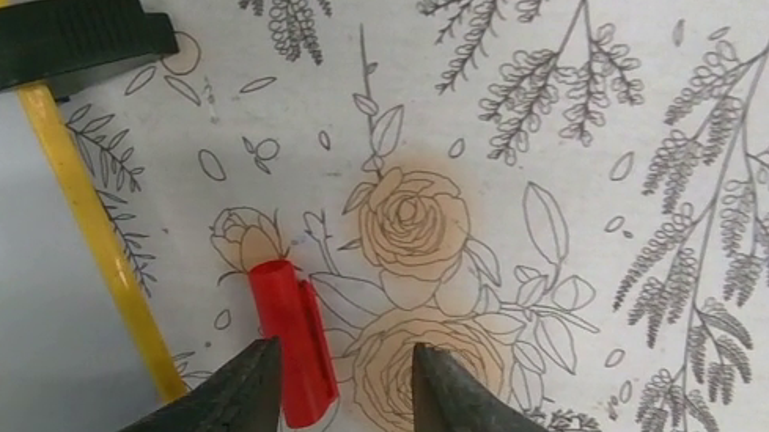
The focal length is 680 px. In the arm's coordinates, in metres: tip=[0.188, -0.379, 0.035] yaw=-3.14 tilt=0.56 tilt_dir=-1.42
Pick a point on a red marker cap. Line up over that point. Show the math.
Red marker cap: at (285, 296)
Where the gripper would land: (350, 326)
Error right in the image ≈ -0.015 m
Error up in the image ≈ 0.010 m
Image right, in the arm's axes = (cos(yaw), sin(yaw)) = (cos(-3.14), sin(-3.14)) = (-1.000, -0.002)
Image up, in the arm's axes = (-sin(yaw), cos(yaw)) = (0.002, -1.000)
Move = error right × image right + error up × image up = -0.015 × (-1.000, -0.002) + 0.010 × (0.002, -1.000) = (0.015, -0.010) m
New position = tip + move = (0.188, -0.379) + (0.015, -0.010) = (0.203, -0.389) m
Distance to move = √(0.015² + (-0.010)²) = 0.018 m
Lined up before the move (within 0.02 m)? 0.018 < 0.02, so yes
